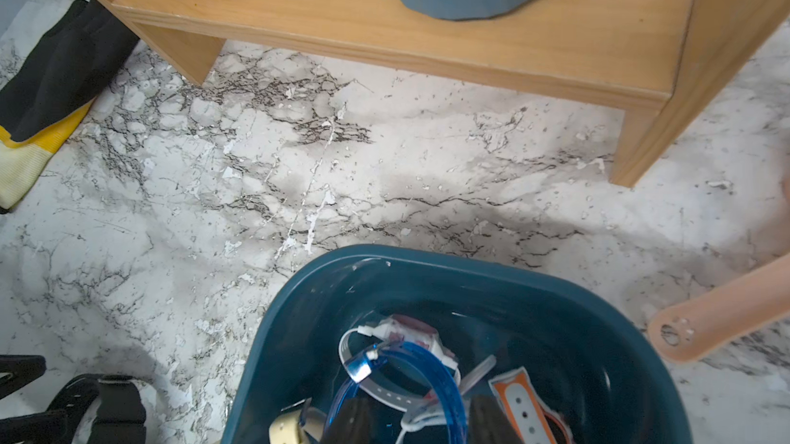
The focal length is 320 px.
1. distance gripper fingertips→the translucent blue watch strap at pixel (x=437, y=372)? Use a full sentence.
The straight-line distance between the gripper tips and the translucent blue watch strap at pixel (x=437, y=372) is 0.055 m.
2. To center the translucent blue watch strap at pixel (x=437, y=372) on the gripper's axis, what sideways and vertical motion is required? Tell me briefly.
It's 0.012 m right and 0.031 m down.
